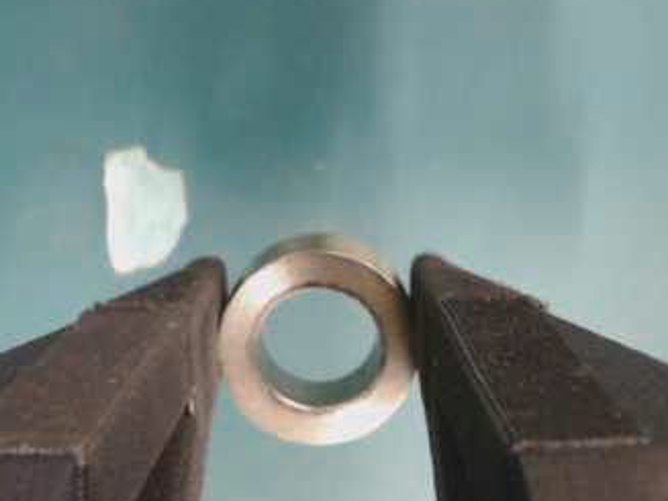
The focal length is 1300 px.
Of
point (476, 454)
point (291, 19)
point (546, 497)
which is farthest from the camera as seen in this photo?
point (291, 19)

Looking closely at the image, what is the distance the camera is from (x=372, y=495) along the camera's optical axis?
0.23m

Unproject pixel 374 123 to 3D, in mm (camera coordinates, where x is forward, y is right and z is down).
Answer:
(215, 7, -21)

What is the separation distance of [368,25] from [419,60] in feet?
0.03

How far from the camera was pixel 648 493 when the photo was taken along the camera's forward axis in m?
0.09

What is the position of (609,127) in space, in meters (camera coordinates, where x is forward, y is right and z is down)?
(0.217, 0.046, -0.021)

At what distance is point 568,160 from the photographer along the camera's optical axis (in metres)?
0.22

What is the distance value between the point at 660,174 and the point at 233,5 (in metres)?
0.08

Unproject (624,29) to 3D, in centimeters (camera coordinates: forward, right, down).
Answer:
(21.5, 4.8, -3.7)

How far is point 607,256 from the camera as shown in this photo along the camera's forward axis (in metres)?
0.22

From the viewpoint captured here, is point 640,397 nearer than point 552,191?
Yes

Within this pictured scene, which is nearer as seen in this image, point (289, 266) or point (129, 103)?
point (289, 266)

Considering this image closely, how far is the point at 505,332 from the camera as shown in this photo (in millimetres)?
128

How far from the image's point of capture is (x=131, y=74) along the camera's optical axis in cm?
21.3

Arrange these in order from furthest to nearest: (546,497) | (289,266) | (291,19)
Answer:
1. (291,19)
2. (289,266)
3. (546,497)

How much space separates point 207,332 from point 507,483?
0.06 metres

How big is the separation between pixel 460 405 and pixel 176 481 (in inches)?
1.48

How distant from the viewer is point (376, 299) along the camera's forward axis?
0.509 ft

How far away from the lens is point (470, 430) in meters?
0.12

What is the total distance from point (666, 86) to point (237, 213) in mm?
75

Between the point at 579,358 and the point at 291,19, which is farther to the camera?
the point at 291,19

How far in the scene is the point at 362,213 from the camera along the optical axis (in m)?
0.22
